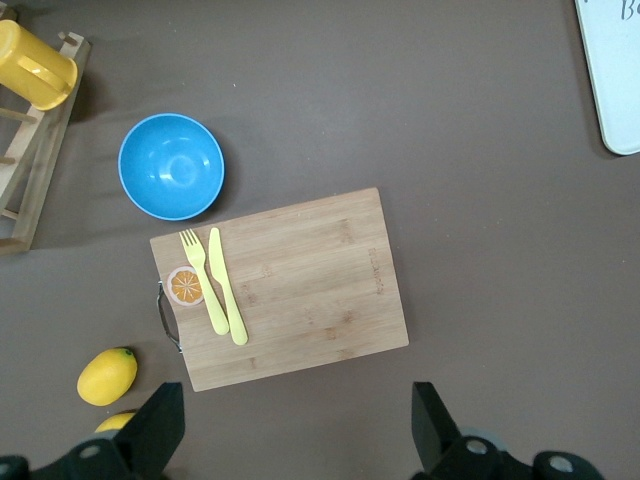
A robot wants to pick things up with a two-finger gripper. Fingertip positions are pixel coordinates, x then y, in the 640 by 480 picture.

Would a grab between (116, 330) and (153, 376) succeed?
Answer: No

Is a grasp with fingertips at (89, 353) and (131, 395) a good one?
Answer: Yes

